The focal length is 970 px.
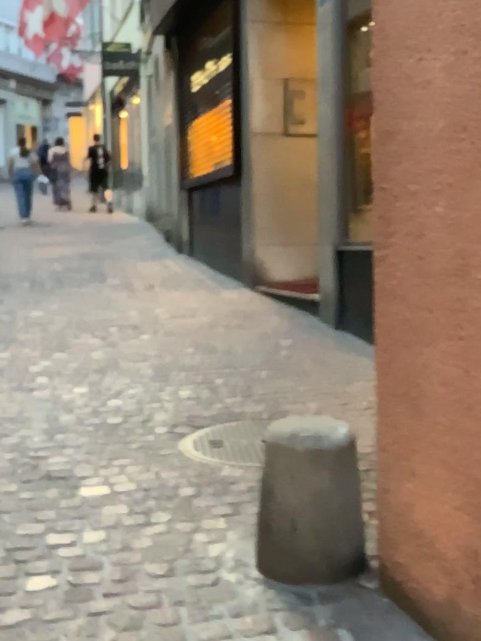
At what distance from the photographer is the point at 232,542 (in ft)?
10.1

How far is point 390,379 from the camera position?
2512mm

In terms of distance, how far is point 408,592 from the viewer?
252 centimetres

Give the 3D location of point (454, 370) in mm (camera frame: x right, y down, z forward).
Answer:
(512, 120, 2336)

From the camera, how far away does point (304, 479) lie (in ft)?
9.11

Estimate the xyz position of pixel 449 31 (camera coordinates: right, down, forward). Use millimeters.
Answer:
(497, -688, 2269)

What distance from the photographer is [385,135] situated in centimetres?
252

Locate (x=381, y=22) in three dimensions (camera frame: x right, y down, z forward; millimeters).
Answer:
(373, -791, 2532)

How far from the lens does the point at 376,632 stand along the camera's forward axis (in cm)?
251

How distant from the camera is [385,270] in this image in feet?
8.15

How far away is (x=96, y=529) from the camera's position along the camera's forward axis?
127 inches

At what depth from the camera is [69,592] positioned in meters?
2.79

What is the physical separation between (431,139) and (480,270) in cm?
40
